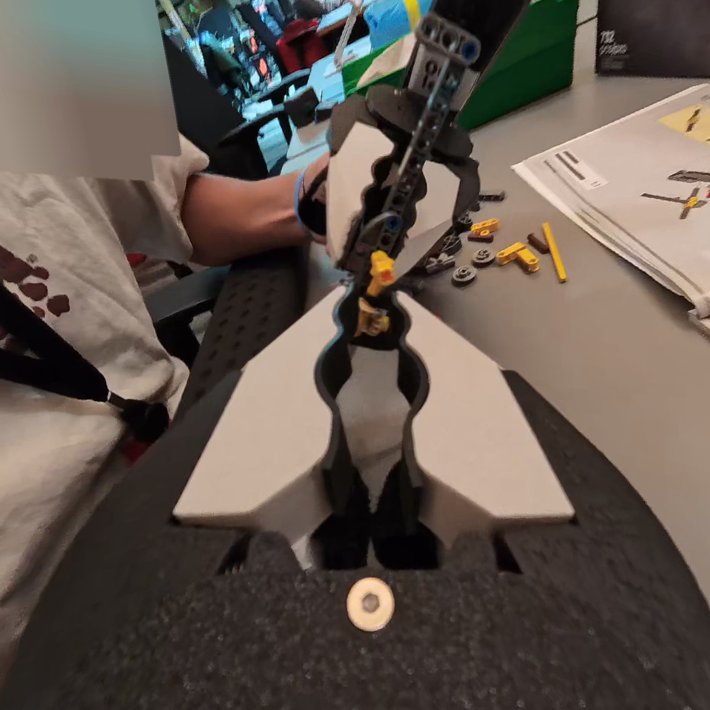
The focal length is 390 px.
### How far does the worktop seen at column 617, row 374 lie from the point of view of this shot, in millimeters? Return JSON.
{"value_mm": 199}

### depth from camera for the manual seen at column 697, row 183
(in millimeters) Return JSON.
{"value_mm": 258}

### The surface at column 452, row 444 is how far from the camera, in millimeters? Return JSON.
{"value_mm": 76}

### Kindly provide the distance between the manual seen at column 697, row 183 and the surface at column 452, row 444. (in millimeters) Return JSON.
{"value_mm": 323}

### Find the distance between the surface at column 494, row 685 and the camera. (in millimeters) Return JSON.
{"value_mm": 44}

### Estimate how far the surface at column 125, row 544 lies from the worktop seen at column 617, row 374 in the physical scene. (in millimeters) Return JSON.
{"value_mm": 222}

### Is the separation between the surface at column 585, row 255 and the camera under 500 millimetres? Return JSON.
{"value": true}

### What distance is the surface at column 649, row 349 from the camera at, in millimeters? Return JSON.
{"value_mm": 201}

